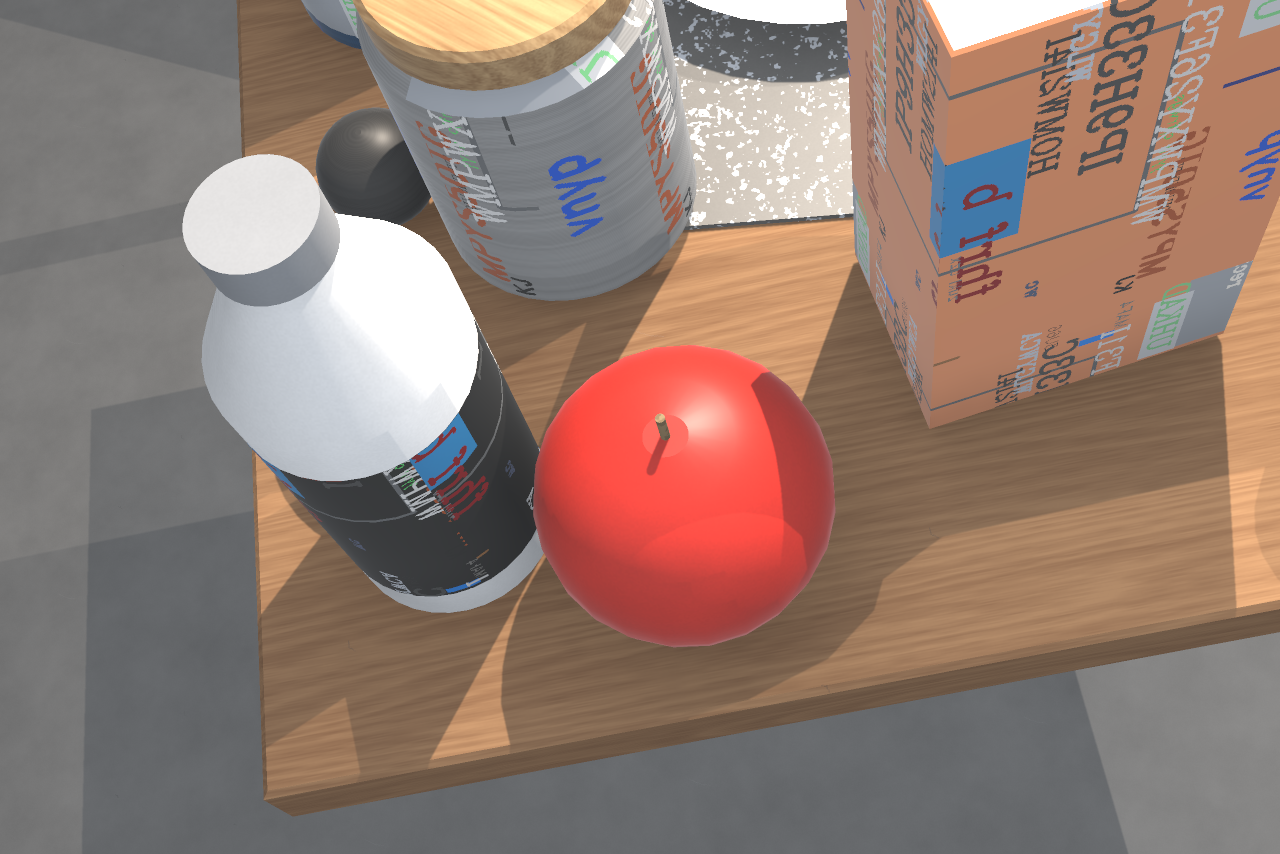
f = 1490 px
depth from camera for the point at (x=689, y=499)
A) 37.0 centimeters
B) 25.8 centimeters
A)
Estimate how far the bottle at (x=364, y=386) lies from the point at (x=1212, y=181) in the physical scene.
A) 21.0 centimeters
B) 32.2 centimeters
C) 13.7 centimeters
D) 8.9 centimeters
A)
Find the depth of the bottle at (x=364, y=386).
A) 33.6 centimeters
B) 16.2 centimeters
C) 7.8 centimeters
A)
